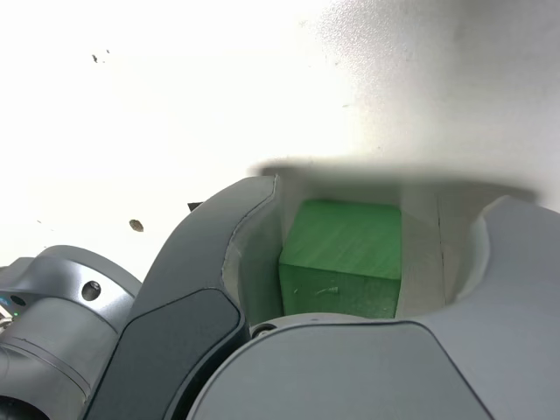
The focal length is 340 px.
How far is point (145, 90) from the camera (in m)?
0.14
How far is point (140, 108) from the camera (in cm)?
14.2
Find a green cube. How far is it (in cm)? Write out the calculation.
Pixel: (339, 266)
Endpoints: (280, 256), (400, 261)
Size in pixels = √((400 - 280)² + (261 - 256)²) = 120 px
Real size ≈ 4.0 cm
Depth = focal length · real size / size in pixels = 340 · 4.0 / 120 = 11.3 cm
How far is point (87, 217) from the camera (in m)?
0.20
